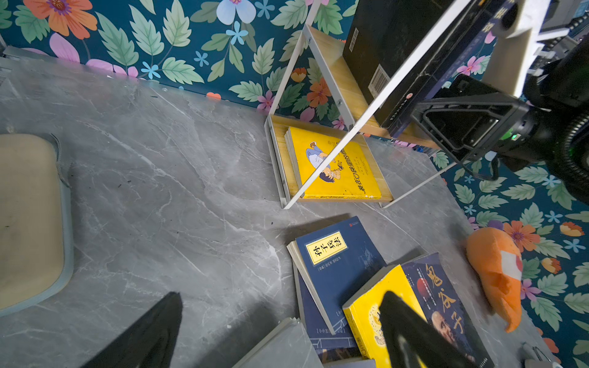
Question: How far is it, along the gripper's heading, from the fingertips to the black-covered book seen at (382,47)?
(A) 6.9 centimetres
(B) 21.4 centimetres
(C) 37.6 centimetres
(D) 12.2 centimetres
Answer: B

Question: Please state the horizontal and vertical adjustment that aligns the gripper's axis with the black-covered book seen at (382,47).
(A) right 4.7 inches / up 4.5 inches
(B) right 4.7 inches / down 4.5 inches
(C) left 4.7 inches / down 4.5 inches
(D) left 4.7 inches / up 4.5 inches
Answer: A

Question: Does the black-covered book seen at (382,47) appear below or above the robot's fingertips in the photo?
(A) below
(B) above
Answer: B

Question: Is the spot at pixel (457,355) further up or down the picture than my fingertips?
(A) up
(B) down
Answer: B

